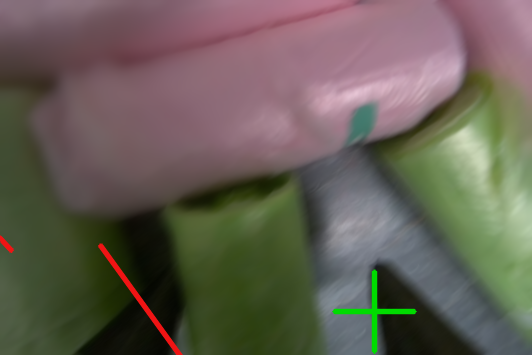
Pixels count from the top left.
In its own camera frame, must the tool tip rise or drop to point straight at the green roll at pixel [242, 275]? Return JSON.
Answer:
{"answer": "up"}
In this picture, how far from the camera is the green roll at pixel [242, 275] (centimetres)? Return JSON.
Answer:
{"answer_cm": 7.5}
